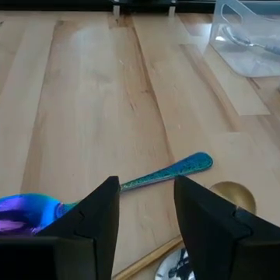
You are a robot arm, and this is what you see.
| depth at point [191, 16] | 50.0 cm |
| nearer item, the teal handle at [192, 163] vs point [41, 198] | Point [41, 198] |
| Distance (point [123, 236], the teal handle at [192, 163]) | 9.5 cm |
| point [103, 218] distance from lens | 6.7 cm |
